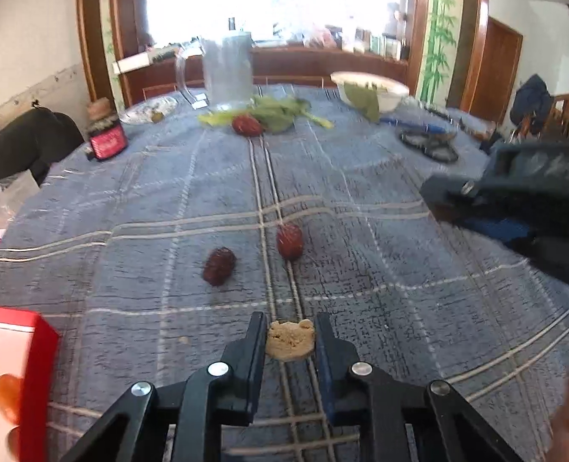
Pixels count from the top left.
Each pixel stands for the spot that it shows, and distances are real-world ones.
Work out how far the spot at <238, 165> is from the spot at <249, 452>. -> Taking depth into account, the spot at <238, 165> and the spot at <249, 452> are 24.7 centimetres apart.
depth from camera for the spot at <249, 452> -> Along the camera's viewing axis, the spot at <249, 452> is 8.7 centimetres out.
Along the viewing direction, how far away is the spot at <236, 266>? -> The spot at <236, 266> lies at roughly 17.0 centimetres from the camera.
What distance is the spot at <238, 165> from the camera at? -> The camera is separated from the spot at <238, 165> by 26.4 centimetres.
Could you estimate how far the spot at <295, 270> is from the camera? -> The camera's distance to the spot at <295, 270> comes out to 16.8 centimetres.
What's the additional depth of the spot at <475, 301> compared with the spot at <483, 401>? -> The depth of the spot at <475, 301> minus the depth of the spot at <483, 401> comes out to 5.2 centimetres.
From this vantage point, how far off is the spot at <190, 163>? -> Judging by eye, the spot at <190, 163> is 27.3 centimetres from the camera.
